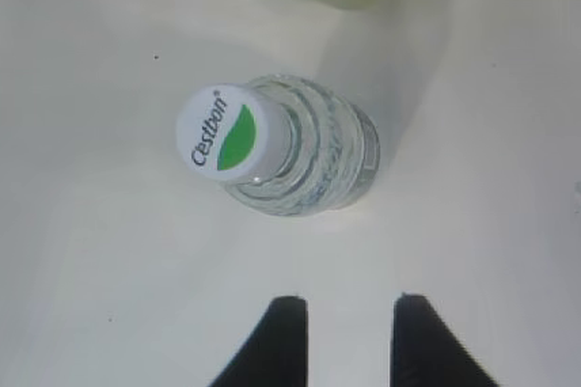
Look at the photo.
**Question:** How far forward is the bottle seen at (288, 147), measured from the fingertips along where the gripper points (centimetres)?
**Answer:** 10.8 cm ahead.

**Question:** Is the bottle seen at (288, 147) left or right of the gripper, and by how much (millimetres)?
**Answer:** It's 19 mm left.

